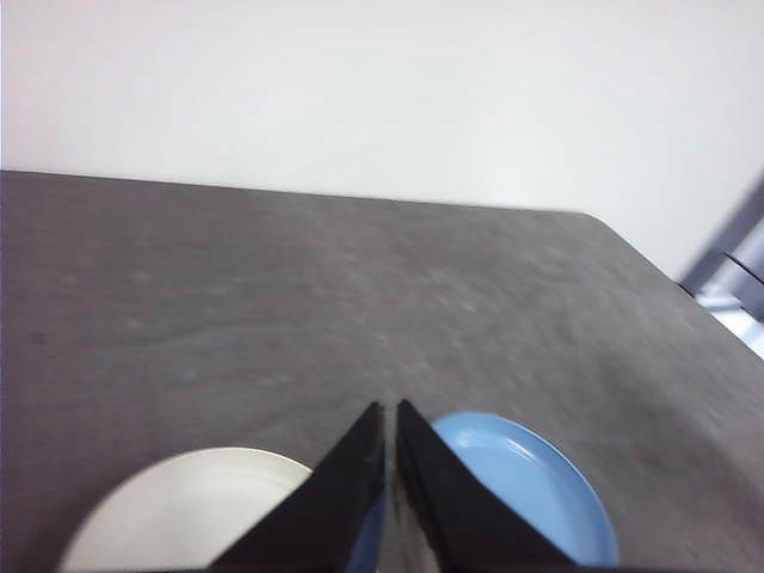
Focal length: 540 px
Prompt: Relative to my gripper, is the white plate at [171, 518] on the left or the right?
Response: To line up with the white plate at [171, 518], the gripper must shift left.

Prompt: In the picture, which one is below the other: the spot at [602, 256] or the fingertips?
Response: In the picture, the fingertips are below the spot at [602, 256].

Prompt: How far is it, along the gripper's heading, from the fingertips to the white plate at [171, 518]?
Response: For the fingertips to be even with the white plate at [171, 518], the arm must advance 207 mm.

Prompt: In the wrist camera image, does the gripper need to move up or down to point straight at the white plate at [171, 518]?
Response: For pointing at the white plate at [171, 518], the required shift in the wrist image is down.

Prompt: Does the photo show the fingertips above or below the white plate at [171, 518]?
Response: In the photo, the fingertips are above the white plate at [171, 518].

